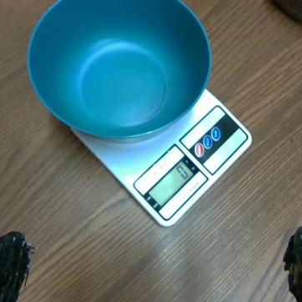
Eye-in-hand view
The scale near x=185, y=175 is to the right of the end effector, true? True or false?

true

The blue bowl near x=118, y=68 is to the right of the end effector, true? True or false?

false

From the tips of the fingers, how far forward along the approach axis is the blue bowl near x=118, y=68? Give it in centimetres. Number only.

25.1

